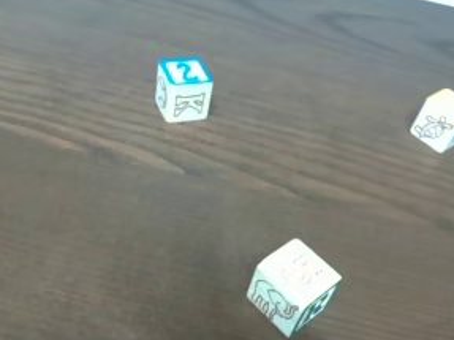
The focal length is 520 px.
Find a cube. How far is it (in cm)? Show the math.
Pixel: (293, 287)
Endpoints: (265, 313), (320, 258)
Apparent size = sqrt((320 - 265)^2 + (313 - 258)^2) = 78 px
Actual size ≈ 3.7 cm
Depth = focal length * actual size / apparent size = 520 * 3.7 / 78 = 24.7 cm
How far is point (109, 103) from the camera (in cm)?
34.7
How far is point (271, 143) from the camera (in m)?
0.348
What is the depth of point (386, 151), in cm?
36.2
